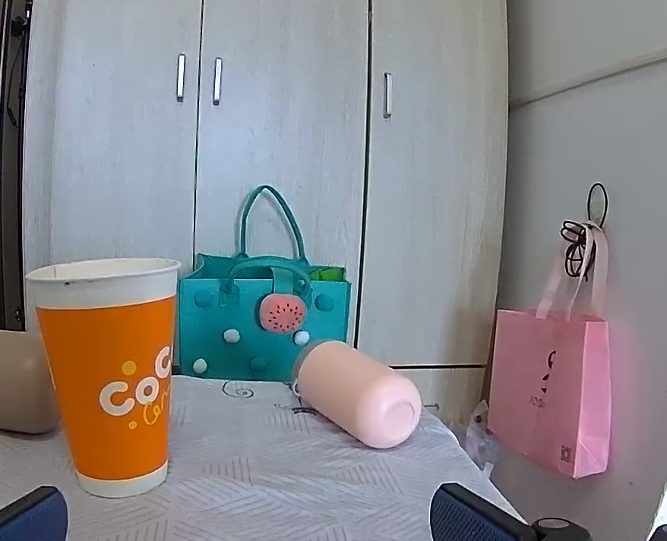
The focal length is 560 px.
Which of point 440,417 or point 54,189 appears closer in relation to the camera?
point 54,189

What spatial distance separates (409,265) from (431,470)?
0.866 metres

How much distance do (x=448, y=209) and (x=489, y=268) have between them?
0.174 meters

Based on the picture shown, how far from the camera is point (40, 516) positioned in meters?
0.096

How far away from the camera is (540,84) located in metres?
1.174

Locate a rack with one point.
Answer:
(1, 112)

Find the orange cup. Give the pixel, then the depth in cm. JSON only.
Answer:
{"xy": [112, 381], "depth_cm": 28.2}

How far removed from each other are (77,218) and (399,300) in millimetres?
694

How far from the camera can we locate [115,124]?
103.2 cm

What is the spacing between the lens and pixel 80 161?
3.348ft

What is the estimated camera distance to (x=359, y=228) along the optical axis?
1.192 metres

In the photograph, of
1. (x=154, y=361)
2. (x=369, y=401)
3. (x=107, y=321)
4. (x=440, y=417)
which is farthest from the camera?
(x=440, y=417)

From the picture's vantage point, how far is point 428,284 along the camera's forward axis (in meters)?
1.251

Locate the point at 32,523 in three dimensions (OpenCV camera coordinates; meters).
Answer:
(-0.059, 0.049, 0.092)

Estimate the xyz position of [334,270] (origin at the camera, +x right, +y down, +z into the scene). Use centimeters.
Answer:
(0.2, 0.0, 110.0)

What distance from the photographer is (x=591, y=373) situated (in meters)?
0.839

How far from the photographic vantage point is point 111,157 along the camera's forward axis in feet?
3.401

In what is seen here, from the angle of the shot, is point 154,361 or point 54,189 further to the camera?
point 54,189

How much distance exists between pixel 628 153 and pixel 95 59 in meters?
0.997
